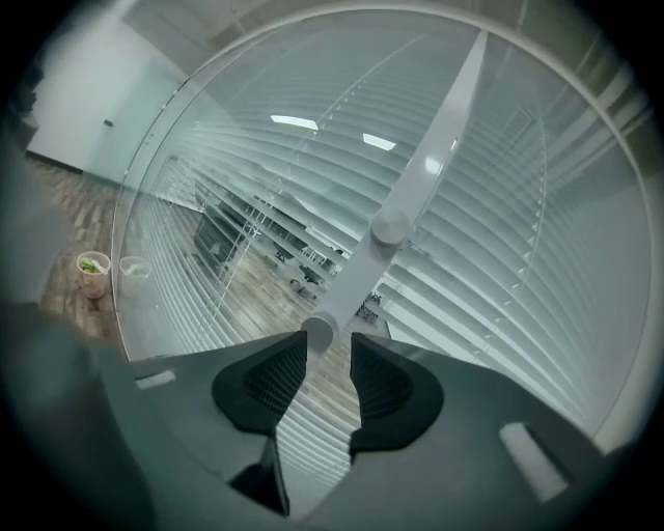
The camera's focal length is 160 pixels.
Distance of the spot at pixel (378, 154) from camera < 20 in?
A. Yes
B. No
A
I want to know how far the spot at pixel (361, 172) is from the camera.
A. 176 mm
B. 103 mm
A
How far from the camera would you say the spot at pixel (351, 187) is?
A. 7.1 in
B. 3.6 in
A
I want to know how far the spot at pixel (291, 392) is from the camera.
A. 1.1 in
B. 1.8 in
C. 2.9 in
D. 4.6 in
C
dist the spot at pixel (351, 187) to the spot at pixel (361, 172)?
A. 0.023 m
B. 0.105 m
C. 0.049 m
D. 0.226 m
A
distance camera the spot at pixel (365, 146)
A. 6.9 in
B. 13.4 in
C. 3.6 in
A
